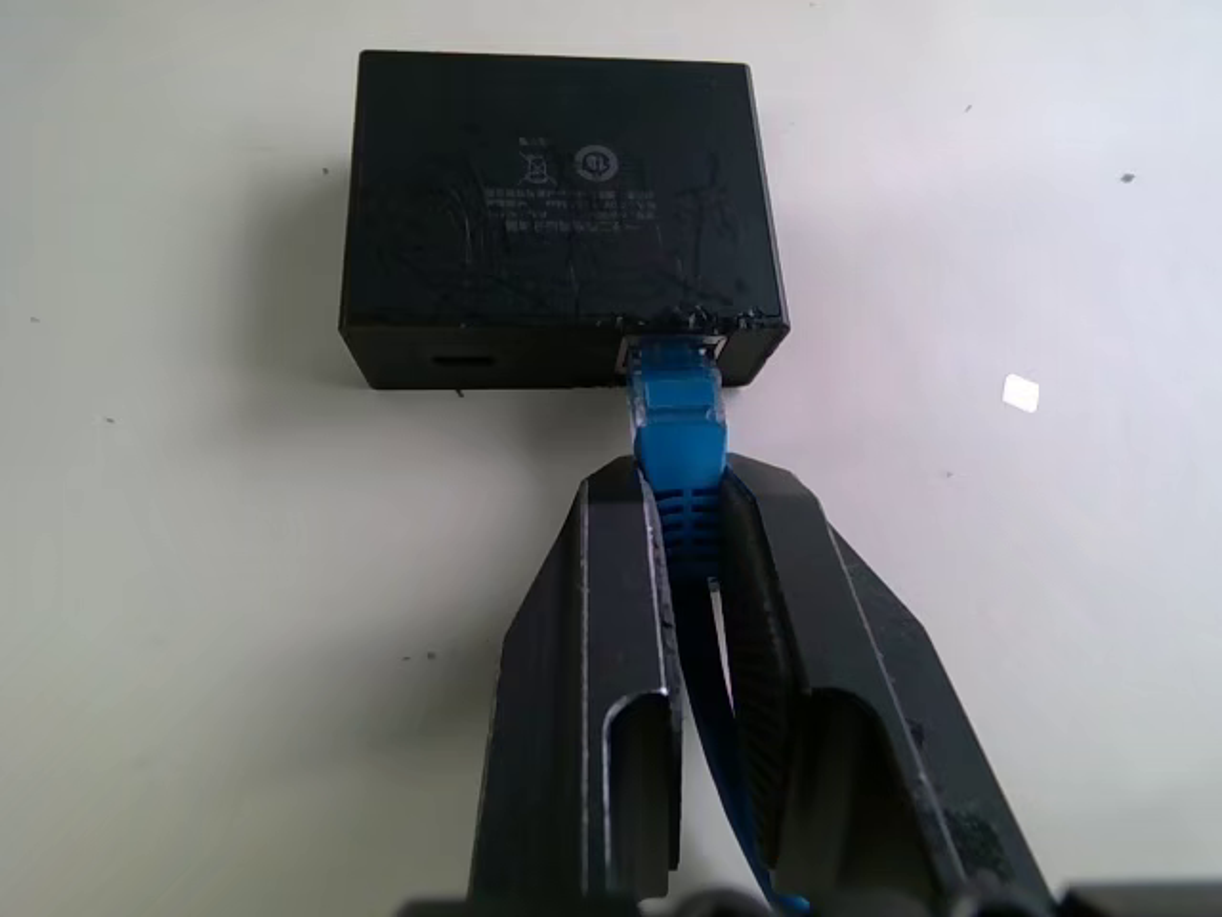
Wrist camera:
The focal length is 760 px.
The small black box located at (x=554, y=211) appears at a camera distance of 9.6 centimeters.
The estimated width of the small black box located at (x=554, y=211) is 5.3 centimeters.
